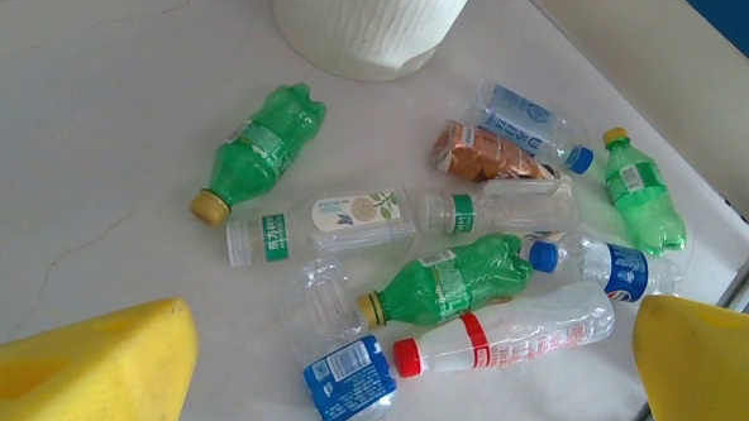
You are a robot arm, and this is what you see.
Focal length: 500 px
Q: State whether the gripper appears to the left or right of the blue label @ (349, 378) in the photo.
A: Right
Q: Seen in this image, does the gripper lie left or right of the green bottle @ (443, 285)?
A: Left
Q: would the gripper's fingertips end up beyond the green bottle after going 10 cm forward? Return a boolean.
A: False
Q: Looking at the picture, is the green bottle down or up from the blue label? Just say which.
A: Up
